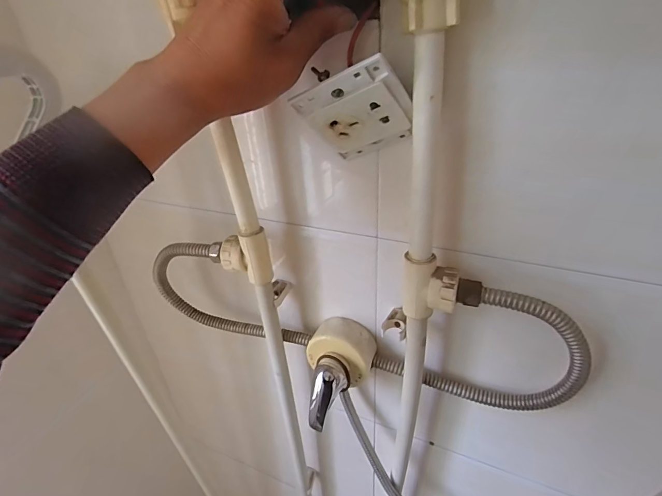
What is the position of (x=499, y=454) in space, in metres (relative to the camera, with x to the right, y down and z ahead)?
(0.272, 0.334, 0.594)

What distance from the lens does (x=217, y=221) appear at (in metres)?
0.476

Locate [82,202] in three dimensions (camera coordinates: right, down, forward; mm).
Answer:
(-158, -29, 233)

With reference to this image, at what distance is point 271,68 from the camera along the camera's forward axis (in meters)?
0.245

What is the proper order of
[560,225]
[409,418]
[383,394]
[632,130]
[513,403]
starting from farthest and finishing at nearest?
1. [383,394]
2. [409,418]
3. [513,403]
4. [560,225]
5. [632,130]

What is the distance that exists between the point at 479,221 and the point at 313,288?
21.0 centimetres

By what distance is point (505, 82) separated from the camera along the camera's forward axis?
0.272 m

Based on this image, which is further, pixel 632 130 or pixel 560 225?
pixel 560 225

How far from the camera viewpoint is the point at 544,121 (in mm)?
274

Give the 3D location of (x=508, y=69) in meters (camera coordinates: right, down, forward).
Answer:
(0.129, -0.129, 0.266)

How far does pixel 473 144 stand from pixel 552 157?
2.31 inches

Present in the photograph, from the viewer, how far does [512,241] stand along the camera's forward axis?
32.3 centimetres

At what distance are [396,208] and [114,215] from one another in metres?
0.232

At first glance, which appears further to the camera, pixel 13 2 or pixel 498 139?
pixel 13 2

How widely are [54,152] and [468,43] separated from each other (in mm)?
277

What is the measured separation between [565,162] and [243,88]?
0.242 meters

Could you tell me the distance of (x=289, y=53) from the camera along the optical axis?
0.246 metres

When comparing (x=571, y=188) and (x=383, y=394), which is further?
(x=383, y=394)

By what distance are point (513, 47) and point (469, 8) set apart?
0.041 m

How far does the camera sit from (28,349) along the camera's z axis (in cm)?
50.1

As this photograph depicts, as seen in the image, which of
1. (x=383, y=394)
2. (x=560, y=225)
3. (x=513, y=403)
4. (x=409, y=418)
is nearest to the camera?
(x=560, y=225)

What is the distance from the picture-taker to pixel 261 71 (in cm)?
24.2

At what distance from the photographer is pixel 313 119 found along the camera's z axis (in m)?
0.294
